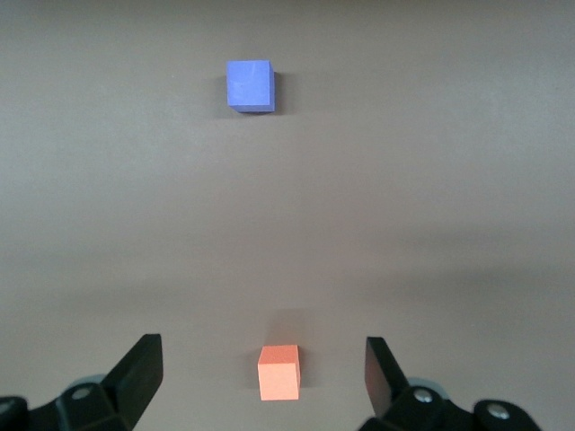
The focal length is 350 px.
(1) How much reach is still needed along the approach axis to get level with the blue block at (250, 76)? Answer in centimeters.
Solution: 34.0 cm
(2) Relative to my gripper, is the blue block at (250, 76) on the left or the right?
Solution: Left
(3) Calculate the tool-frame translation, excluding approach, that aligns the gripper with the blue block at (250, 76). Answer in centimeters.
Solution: Left by 4.0 cm; up by 21.5 cm
